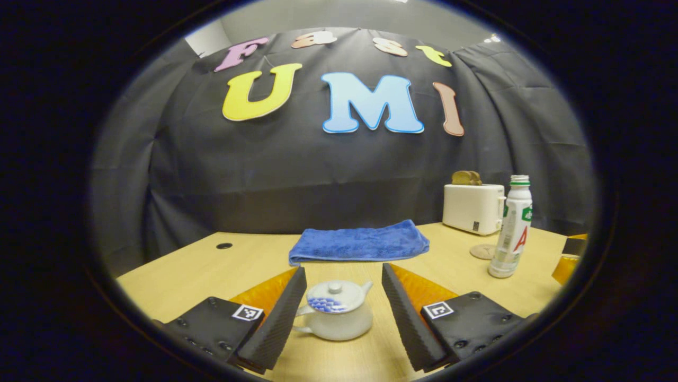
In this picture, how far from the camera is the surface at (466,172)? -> about 45.8 centimetres
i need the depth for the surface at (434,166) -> about 58.1 centimetres
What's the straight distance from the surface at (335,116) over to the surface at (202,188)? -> about 64.1 centimetres
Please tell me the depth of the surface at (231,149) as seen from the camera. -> about 54.2 centimetres
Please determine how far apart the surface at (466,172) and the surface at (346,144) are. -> about 43.9 centimetres
